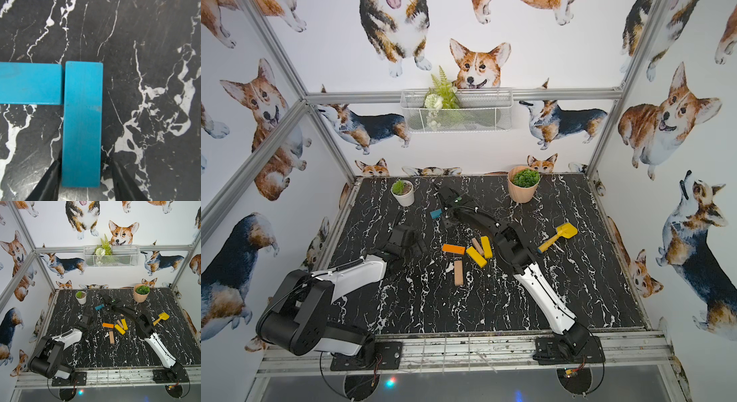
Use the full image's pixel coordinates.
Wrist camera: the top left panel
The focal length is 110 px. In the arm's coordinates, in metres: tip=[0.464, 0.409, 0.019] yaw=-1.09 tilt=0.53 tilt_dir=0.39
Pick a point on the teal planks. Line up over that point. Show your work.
Teal planks: pixel (21, 83)
Where the gripper would land: (87, 166)
Offset right in the image ≈ -0.049 m
Offset up in the image ≈ 0.062 m
Image right, in the arm's axes = (cos(yaw), sin(yaw)) = (cos(-1.09), sin(-1.09)) = (0.462, -0.887)
Image up, in the arm's axes = (-sin(yaw), cos(yaw)) = (0.887, 0.462)
Move = offset right * image right + offset up * image up = -0.049 * (0.462, -0.887) + 0.062 * (0.887, 0.462) = (0.032, 0.072) m
Target = tip + move = (0.464, 0.409) + (0.032, 0.072) = (0.496, 0.481) m
Length of the move = sqrt(0.032^2 + 0.072^2) = 0.079 m
Lined up before the move (within 0.02 m)? 0.079 >= 0.02, so no
